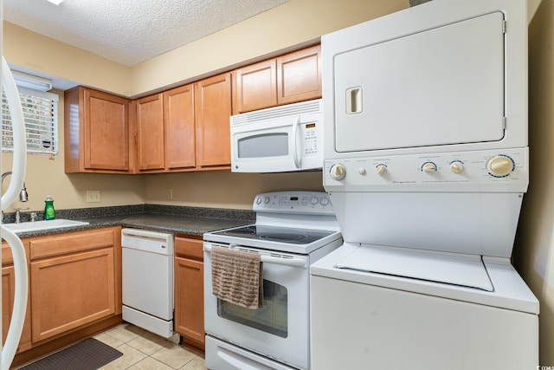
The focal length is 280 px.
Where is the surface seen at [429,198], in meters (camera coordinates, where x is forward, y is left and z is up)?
(1.07, -0.59, -0.05)

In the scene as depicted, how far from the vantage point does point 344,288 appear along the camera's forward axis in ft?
3.21

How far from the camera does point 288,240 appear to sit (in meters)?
1.59

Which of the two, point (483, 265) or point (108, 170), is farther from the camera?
point (108, 170)

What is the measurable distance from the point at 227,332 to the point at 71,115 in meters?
2.35

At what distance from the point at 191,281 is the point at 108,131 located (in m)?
1.69

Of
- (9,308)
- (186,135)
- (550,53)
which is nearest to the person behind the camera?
(550,53)

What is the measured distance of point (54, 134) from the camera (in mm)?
2492

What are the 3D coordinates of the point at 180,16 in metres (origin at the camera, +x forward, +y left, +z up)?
(1.97, 0.69, 1.20)

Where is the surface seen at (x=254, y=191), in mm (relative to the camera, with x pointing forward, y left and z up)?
(2389, 191, -52)

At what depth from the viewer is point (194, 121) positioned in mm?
2355

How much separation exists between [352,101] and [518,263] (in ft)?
3.23

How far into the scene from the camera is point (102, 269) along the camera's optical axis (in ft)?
7.29

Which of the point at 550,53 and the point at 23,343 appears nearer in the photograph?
the point at 550,53

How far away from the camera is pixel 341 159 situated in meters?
1.21

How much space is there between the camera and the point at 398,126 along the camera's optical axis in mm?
1091

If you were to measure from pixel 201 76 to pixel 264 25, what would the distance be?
68cm

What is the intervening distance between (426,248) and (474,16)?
87 centimetres

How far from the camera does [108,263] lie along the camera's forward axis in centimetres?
226

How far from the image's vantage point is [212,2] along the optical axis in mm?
1827

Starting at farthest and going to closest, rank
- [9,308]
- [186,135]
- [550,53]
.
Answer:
[186,135], [9,308], [550,53]

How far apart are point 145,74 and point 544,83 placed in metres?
2.85
